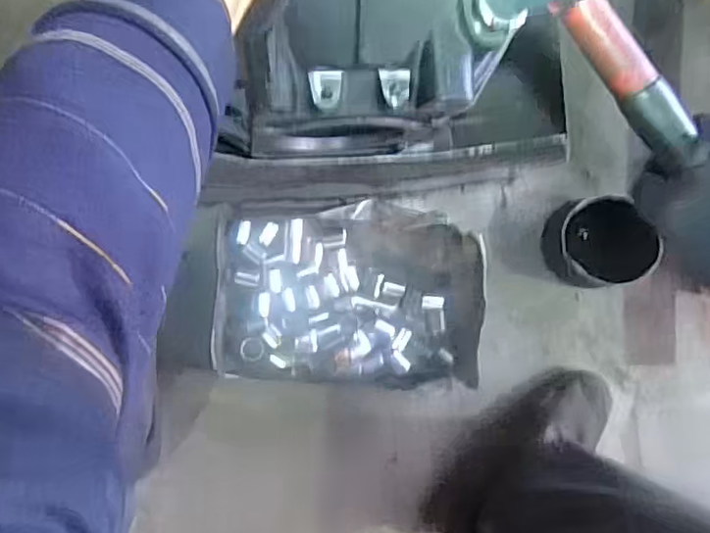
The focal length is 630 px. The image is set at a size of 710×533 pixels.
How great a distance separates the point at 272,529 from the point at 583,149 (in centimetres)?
59.9

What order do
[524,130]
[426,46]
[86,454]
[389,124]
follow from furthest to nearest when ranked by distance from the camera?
[524,130], [389,124], [426,46], [86,454]

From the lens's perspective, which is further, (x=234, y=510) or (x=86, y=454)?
(x=234, y=510)

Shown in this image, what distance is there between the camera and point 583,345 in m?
0.79

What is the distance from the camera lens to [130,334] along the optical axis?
0.20 m

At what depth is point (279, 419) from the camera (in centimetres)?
73.2

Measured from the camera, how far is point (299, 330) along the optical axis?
725 millimetres

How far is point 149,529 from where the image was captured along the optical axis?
0.72 metres

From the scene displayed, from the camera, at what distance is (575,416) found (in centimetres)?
74.5

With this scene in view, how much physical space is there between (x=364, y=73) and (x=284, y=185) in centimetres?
33.3

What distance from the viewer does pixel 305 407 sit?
728 millimetres

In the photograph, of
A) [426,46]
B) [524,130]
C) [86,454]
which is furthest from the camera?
[524,130]

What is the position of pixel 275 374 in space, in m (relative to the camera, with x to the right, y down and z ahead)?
(-0.092, 0.125, 0.723)

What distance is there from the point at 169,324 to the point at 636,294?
58.7cm

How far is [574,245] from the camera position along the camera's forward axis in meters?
0.73

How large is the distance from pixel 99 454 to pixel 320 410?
0.59 meters

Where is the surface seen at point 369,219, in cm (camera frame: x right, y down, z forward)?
(1.7, -5.4, 73.2)

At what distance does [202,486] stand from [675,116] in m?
0.62

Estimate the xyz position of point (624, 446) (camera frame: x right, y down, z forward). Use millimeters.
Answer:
(339, 226, 791)

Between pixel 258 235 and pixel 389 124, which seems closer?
pixel 389 124

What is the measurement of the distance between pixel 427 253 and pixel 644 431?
0.37m

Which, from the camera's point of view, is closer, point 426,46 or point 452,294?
point 426,46

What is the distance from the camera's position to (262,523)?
73.9 cm
